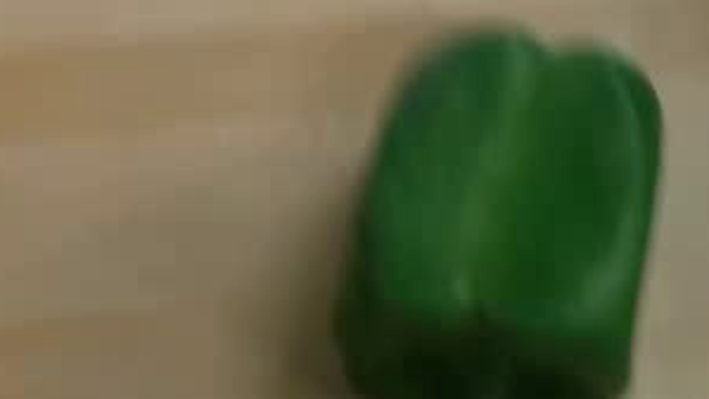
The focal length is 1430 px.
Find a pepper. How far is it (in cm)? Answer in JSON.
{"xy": [489, 300], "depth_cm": 28.7}
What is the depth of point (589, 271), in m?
0.291
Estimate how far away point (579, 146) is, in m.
0.301
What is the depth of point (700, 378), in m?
0.337
